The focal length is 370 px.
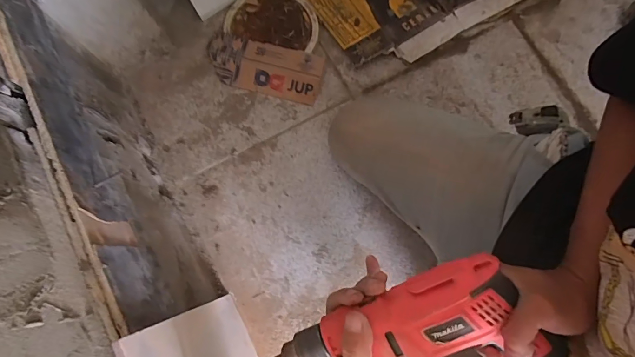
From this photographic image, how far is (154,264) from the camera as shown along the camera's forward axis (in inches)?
18.34

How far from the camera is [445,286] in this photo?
12.33 inches

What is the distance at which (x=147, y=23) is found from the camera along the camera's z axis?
0.70 meters

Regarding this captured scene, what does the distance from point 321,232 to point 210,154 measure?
0.27 meters

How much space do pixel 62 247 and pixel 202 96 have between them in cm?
48.9

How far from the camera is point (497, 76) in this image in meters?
0.78

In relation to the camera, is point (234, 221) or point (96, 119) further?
point (234, 221)

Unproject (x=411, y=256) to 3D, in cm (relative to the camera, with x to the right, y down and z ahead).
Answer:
(17.9, 14.8, 70.6)

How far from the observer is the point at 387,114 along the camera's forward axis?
23.66 inches

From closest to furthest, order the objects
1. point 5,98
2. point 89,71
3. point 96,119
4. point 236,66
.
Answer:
point 5,98 → point 96,119 → point 89,71 → point 236,66

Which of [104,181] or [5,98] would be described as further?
[104,181]

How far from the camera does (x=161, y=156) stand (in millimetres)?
744

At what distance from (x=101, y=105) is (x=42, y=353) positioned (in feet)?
1.44

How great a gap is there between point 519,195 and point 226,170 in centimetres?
51.9

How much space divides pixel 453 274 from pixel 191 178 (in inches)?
22.13

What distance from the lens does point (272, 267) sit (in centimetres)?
70.2

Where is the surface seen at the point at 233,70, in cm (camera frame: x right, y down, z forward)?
(-17.6, -22.5, 77.3)

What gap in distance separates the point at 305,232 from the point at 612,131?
49.8cm

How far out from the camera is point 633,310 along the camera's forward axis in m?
0.27

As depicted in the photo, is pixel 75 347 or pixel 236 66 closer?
pixel 75 347

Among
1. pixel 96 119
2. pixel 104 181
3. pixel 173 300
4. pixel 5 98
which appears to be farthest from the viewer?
pixel 96 119

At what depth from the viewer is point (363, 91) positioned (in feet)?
2.54

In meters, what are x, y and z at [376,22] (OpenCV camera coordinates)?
(0.127, -0.336, 0.801)
